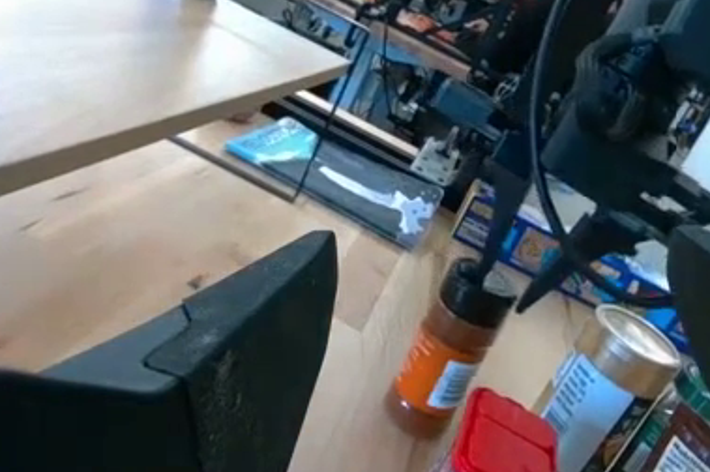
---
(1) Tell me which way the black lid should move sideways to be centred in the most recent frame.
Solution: left
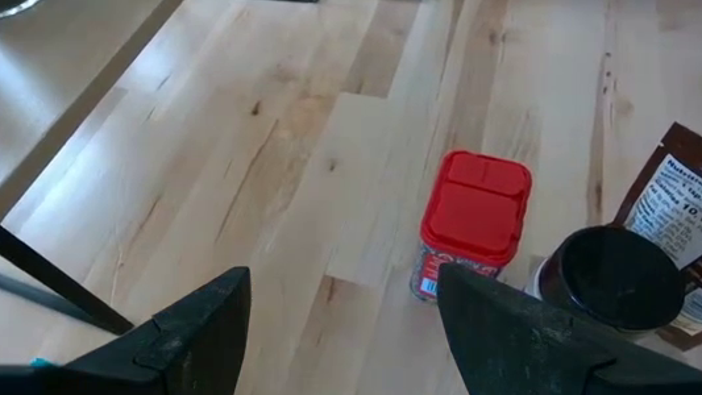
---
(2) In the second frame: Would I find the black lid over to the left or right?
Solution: right
